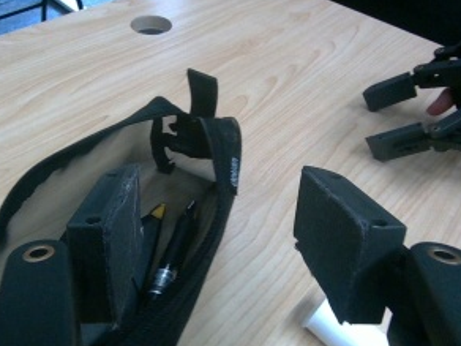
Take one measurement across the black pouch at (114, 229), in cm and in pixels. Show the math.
Actual size ~ 8.9 cm
Edge pixels: (14, 186), (207, 270)
Size in the image = sqrt((207 - 14)**2 + (270 - 186)**2) = 210 px
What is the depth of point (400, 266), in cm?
7.3
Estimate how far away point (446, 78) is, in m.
0.279
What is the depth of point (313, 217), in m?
0.096
